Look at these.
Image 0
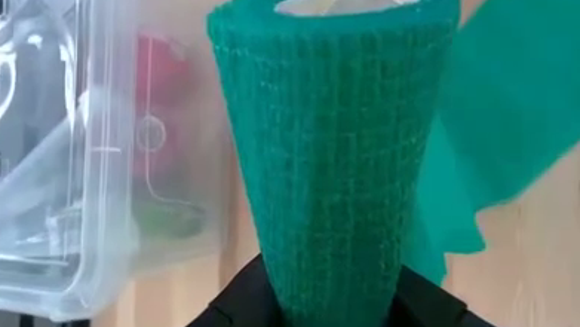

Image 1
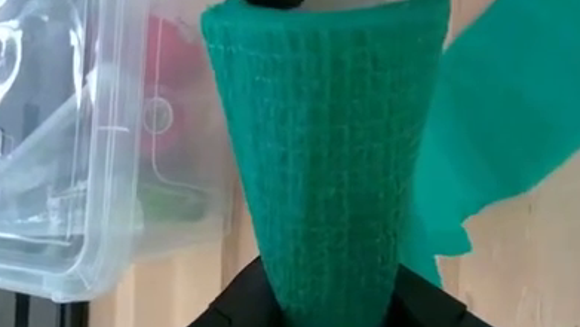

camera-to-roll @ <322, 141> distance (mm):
63
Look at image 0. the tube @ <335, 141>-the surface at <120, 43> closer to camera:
tube @ <335, 141>
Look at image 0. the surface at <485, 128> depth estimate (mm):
315
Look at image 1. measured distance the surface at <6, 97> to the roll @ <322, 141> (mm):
272
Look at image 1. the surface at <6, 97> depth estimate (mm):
272
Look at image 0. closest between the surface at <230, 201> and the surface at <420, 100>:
surface at <420, 100>
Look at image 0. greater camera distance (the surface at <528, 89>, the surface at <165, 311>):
surface at <165, 311>
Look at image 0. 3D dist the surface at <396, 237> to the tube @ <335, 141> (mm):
21
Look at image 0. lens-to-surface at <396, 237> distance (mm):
73
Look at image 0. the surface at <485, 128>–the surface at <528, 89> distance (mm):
34
